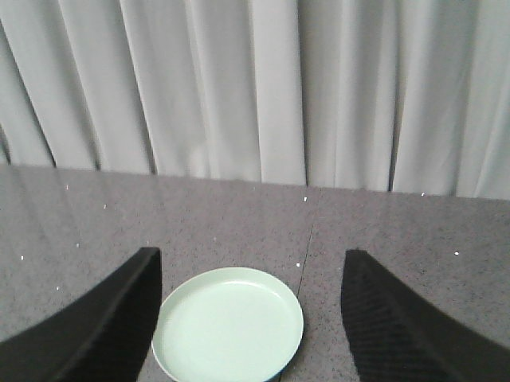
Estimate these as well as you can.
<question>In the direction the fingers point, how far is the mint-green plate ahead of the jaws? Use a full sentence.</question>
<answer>Depth-wise, along the approach, the mint-green plate lies in front of the fingers by 30.6 centimeters.</answer>
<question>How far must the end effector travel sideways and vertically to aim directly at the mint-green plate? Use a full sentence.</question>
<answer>In the plane at right angles to the fingers, the tool must move to align with the mint-green plate by 2.7 centimeters to the left and 28.7 centimeters down.</answer>
